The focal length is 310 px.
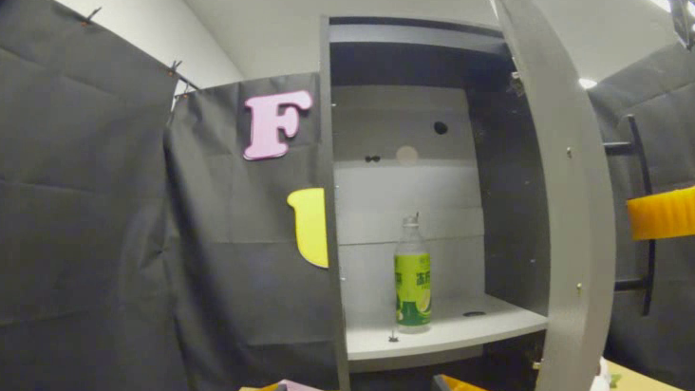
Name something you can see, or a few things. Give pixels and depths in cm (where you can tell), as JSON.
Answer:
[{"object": "shelf", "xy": [449, 331], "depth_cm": 46.9}, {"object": "cabinet door", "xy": [568, 203]}, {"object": "bottle", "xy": [413, 278], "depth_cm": 49.1}]

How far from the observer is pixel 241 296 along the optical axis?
39.84 inches

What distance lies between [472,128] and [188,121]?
1.17 metres

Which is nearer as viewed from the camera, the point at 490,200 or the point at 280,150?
the point at 490,200

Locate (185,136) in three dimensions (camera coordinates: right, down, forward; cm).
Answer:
(-71.4, -31.6, 119.5)

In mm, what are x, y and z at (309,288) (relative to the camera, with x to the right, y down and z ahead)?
(-137, 382, 1045)

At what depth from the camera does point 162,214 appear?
1040 millimetres

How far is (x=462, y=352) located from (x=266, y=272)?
0.74 metres

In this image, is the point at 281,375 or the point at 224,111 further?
the point at 224,111

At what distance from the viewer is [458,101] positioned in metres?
0.81

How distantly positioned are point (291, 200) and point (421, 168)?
576 millimetres

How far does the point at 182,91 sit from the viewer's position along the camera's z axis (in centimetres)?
139.7

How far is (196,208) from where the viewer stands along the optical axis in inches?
42.88

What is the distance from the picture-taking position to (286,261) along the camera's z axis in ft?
3.51

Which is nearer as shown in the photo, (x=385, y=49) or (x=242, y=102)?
(x=385, y=49)

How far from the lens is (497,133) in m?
0.66

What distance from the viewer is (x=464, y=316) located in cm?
54.5

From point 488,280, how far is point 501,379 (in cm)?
30.2
